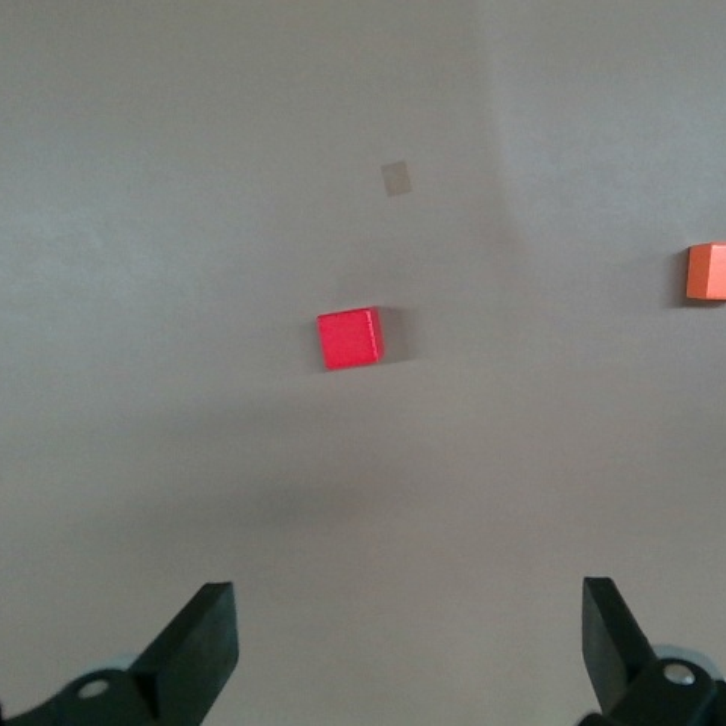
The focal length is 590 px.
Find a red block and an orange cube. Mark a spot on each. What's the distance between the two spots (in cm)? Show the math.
Red block: pixel (351, 341), depth ≈ 52.1 cm
Orange cube: pixel (725, 271), depth ≈ 50.8 cm
Gap across the image ≈ 33.2 cm
Depth gap = 52.1 − 50.8 = 1.3 cm
Straight-line distance = √(gap across the image² + depth gap²) = √(33.2² + 1.3²) = 33.2 cm
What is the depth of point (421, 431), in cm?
58.1
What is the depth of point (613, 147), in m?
0.538
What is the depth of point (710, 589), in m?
0.604
